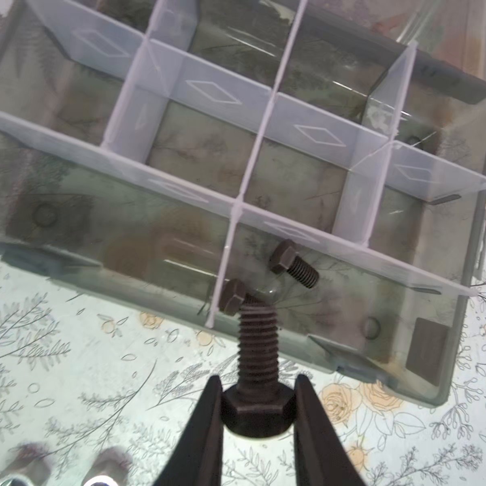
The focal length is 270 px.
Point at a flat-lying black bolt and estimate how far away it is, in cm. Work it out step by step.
Pixel: (284, 260)
Edges: (273, 252), (319, 274)
Span in pixels = sqrt((319 - 273)^2 + (274 - 252)^2) = 51 px
Real span: about 3.6 cm
Distance from the camera = focal length * real span / span in pixels = 270 * 3.6 / 51 = 19.1 cm
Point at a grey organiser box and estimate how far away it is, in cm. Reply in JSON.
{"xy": [165, 135], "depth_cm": 20.0}
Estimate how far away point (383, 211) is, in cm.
21.9
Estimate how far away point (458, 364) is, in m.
0.215
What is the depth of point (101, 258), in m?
0.188
